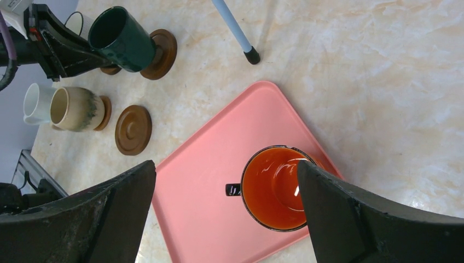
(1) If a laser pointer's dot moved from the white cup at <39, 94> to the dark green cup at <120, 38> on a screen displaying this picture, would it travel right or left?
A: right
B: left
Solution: A
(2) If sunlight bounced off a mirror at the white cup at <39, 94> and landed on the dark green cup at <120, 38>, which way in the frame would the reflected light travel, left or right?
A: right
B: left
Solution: A
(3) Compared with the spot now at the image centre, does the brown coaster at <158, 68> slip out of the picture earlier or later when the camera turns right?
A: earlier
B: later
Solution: A
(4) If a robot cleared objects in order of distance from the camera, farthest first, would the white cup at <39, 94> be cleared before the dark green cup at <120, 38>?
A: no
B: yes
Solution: B
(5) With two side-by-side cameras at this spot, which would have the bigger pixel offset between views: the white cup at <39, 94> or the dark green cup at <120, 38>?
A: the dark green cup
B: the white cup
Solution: A
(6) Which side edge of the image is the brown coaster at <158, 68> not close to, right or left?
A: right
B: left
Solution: A
